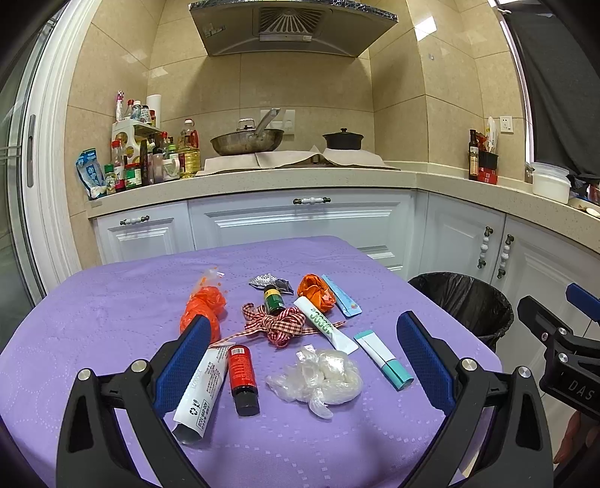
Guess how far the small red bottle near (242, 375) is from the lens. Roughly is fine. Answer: about 174 mm
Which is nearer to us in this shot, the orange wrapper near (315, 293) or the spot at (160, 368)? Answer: the spot at (160, 368)
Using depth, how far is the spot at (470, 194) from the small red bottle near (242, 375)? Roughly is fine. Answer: about 671 mm
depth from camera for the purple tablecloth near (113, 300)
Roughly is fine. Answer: about 297 mm
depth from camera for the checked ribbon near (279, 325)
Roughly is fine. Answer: about 230 mm
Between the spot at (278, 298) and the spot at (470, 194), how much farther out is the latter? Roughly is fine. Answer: about 216 mm
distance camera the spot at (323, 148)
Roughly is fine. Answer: about 1188 mm
